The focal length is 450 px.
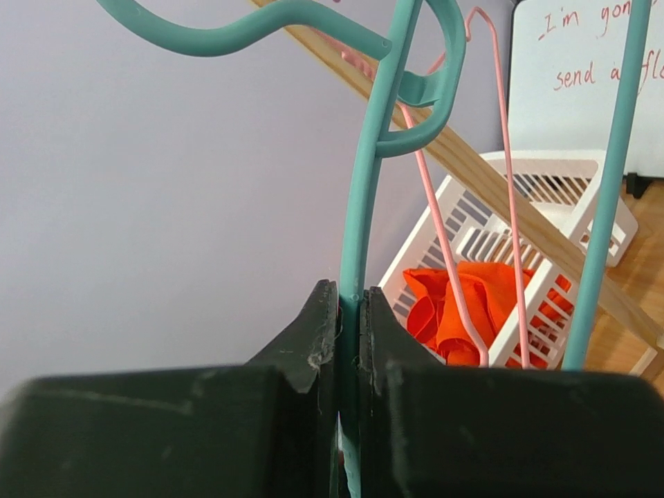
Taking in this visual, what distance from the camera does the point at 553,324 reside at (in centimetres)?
54.8

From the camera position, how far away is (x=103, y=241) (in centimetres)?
65.5

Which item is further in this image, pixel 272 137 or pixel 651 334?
pixel 272 137

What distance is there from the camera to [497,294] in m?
0.589

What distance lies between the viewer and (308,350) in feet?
0.303

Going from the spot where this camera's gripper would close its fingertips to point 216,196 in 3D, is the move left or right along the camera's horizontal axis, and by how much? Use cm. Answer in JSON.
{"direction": "left", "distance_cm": 18.3}

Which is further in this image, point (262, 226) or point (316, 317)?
point (262, 226)

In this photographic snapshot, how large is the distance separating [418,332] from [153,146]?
1.572ft

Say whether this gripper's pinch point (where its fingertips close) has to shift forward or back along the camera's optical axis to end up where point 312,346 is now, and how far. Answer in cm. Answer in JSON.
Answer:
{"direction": "back", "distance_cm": 5.5}

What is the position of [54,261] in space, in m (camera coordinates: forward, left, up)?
(0.638, 0.387, -0.018)

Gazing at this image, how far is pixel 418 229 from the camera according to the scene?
784 mm

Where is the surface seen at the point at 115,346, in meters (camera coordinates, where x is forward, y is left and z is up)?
(0.694, 0.329, -0.148)

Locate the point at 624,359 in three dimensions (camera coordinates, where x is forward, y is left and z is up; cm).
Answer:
(52.8, -36.1, -13.6)

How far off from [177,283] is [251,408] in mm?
713

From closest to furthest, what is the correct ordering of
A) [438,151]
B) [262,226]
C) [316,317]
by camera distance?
[316,317] < [438,151] < [262,226]

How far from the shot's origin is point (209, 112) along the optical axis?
664 millimetres

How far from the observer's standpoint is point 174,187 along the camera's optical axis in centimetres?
67.2

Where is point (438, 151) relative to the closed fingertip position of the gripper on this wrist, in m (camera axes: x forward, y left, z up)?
(0.168, -0.070, 0.087)

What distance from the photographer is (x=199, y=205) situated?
0.690 metres

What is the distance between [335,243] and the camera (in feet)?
2.580

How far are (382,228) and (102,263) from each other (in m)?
0.457

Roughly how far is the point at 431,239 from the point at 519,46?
382 millimetres

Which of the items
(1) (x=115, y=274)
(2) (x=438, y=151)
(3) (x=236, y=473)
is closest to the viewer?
(3) (x=236, y=473)

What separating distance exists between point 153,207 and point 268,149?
19.3 centimetres

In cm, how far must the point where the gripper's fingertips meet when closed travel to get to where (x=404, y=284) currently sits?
65.3

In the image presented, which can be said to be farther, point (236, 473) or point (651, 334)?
point (651, 334)

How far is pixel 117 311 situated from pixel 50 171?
0.713 ft
